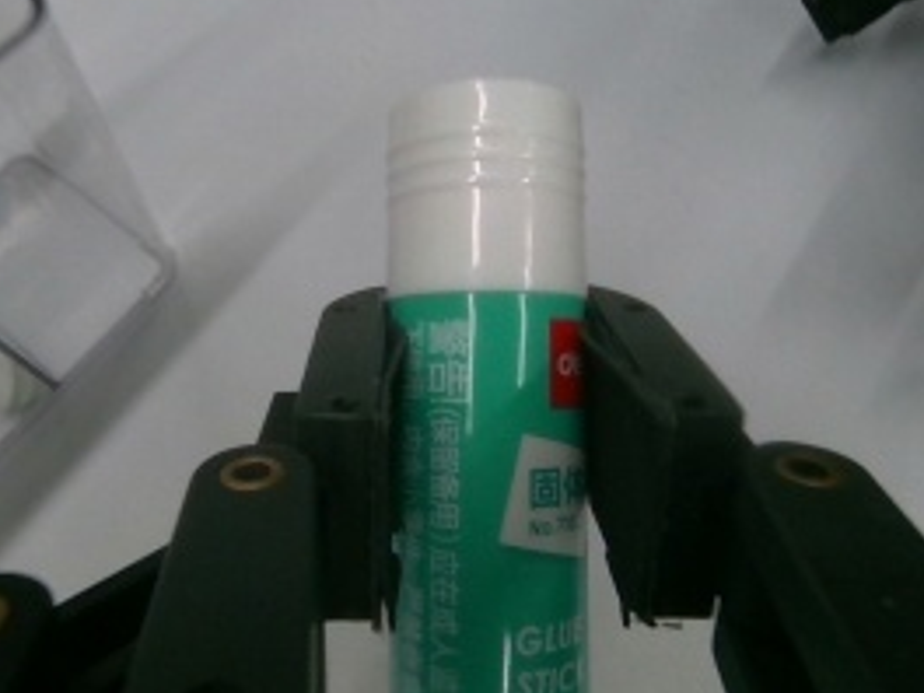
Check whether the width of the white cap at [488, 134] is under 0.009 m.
No.
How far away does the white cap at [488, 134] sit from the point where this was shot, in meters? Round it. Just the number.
0.08
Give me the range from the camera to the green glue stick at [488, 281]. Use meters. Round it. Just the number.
0.08
